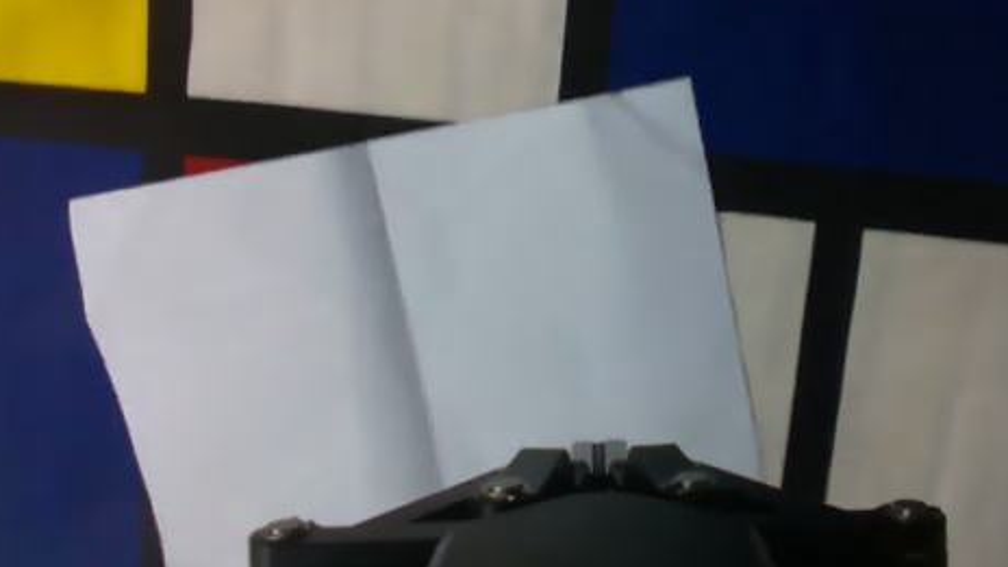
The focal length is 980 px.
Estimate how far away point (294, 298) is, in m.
0.449
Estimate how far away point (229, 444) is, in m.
0.463
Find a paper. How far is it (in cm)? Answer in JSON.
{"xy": [409, 305], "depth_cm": 44.5}
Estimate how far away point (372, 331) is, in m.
0.448
